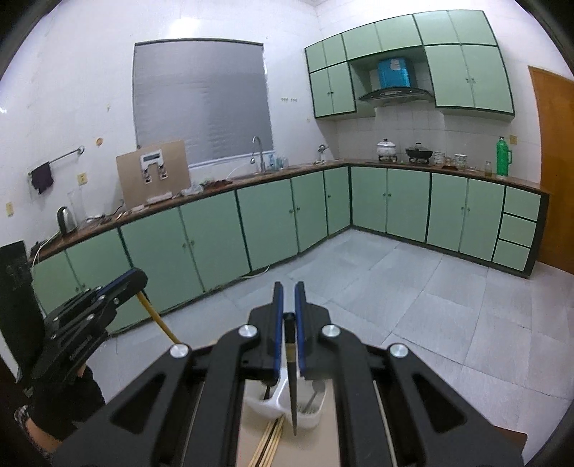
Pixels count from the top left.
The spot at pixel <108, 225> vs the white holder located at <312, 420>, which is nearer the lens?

white holder located at <312, 420>

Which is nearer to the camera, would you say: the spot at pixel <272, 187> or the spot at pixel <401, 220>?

spot at pixel <272, 187>

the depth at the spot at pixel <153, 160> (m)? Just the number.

1.32

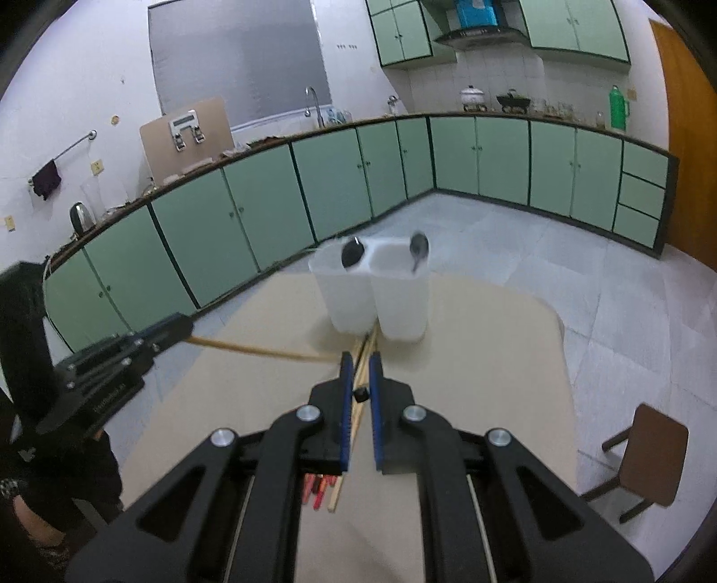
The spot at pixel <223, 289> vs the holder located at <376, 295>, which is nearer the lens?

holder located at <376, 295>

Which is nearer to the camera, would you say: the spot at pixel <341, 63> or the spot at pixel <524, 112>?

spot at pixel <524, 112>

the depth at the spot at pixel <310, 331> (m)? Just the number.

0.43

